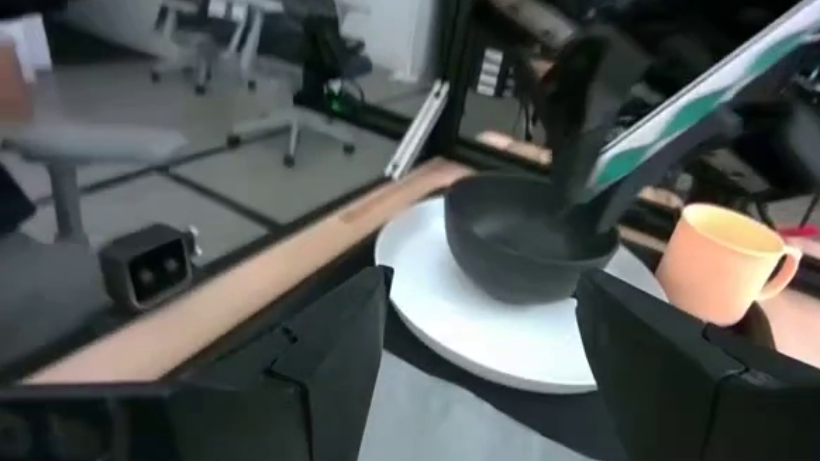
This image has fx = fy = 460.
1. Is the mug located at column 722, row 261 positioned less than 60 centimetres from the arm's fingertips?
Yep.
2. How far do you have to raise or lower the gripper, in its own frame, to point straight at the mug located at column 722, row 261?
11.8 centimetres down.
